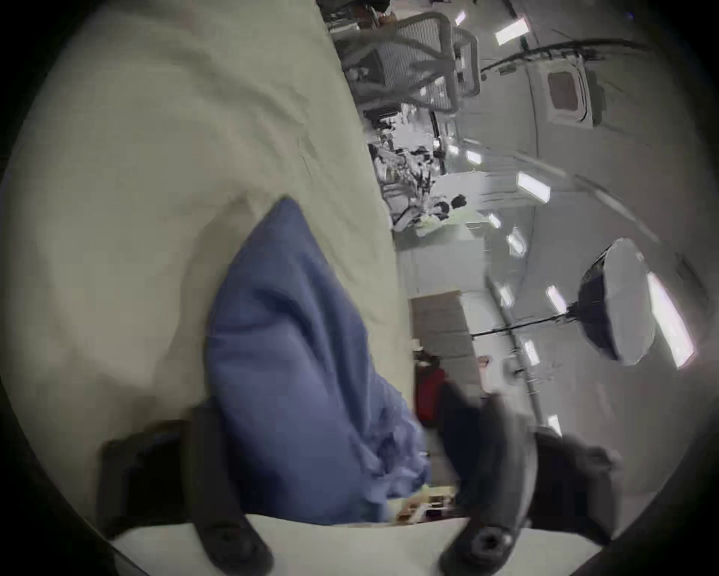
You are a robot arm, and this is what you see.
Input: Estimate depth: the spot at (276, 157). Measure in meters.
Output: Roughly 0.132 meters.
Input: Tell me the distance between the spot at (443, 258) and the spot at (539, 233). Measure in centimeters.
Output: That's roughly 466.3 centimeters.
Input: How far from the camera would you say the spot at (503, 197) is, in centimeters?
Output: Roughly 492.7 centimeters from the viewpoint.
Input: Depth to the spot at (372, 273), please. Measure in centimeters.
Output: 41.2 centimeters, roughly.
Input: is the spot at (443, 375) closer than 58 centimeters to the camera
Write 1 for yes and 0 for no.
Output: 0
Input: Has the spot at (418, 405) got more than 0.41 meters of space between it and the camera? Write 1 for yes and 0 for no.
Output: 1
